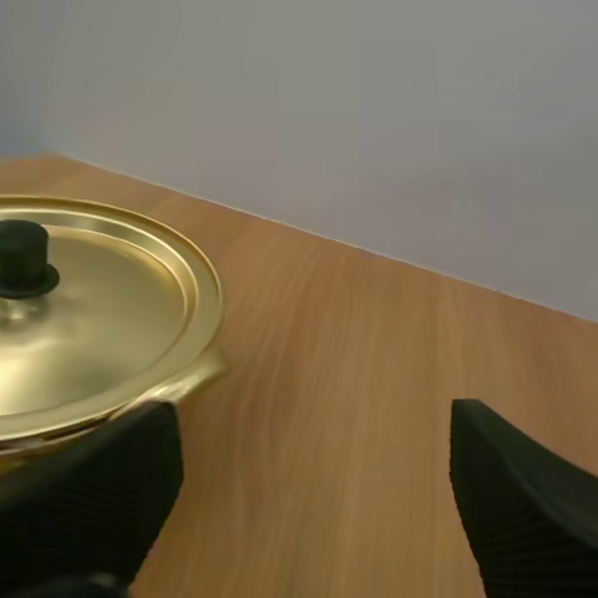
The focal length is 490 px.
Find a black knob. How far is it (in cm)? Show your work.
Location: (19, 258)
Edge pixels: (17, 220), (21, 298)
Apparent span = sqrt((21 - 17)**2 + (298 - 220)**2) = 78 px
True span ~ 3.4 cm
Distance from the camera = focal length * true span / apparent span = 490 * 3.4 / 78 = 21.4 cm
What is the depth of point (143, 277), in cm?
24.5
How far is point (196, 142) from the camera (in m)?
0.44
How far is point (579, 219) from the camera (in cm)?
43.9
